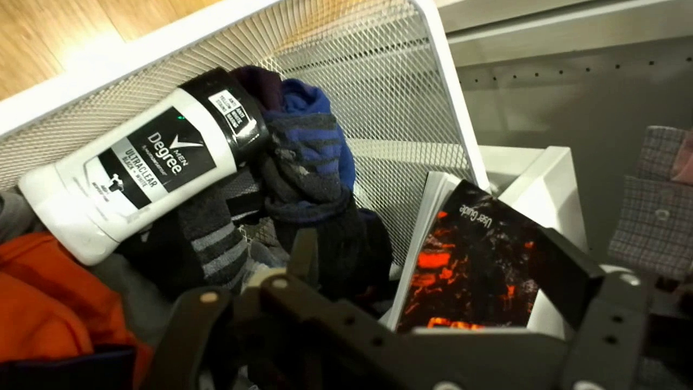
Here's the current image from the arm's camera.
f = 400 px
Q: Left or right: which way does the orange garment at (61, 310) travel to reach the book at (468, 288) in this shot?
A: right
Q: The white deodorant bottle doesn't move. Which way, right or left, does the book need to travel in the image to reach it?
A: left
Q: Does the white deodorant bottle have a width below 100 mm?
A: yes
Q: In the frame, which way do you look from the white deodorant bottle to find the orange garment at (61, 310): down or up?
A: down
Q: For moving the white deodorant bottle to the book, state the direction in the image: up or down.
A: down
